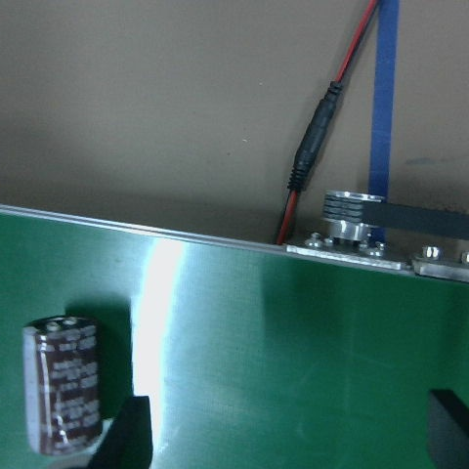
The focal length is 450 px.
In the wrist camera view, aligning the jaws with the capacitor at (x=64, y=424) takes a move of 9.3 cm to the left and 2.6 cm down.
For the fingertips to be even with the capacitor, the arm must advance 3.2 cm.
